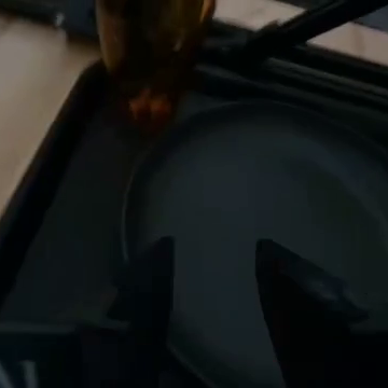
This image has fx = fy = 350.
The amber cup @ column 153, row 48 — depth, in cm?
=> 26.5 cm
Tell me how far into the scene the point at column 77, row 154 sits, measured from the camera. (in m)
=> 0.296 m
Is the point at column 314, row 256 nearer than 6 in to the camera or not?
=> No
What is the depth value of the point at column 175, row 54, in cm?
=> 27.3 cm
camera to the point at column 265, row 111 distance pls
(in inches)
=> 13.1 in
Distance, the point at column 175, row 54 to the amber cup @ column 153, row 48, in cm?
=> 1.8 cm
